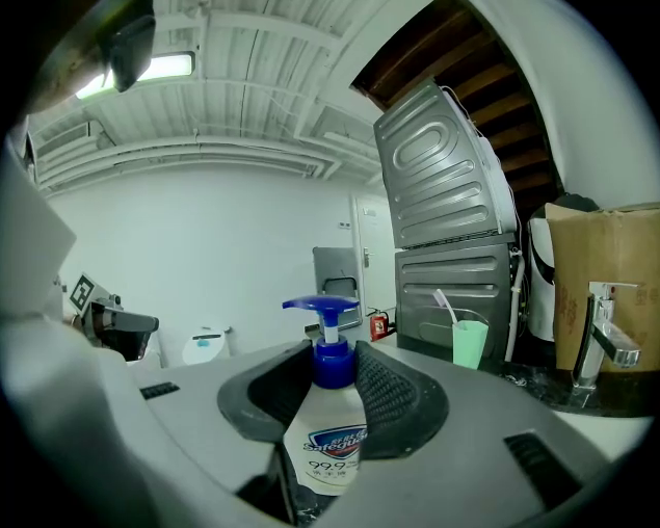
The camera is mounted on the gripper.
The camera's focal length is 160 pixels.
In camera coordinates, point (212, 167) has a depth of 160.6 centimetres.
Out of point (441, 238) and point (455, 347), closest to the camera is point (455, 347).
Along the camera's viewing axis, the green cup at pixel (468, 342) is 21.5 centimetres out.
Looking through the camera, point (275, 219) is about 196.9 centimetres away.
Comparing how far point (454, 268) and point (246, 257) are from the camera, the nearer is point (454, 268).
Point (361, 227) lies at roughly 260.4 centimetres from the camera.
The estimated distance from point (455, 347) to the green cup at pixel (468, 342) is 3.4 centimetres.
The distance separating point (361, 227) and point (441, 238) is roughly 212.4 centimetres.
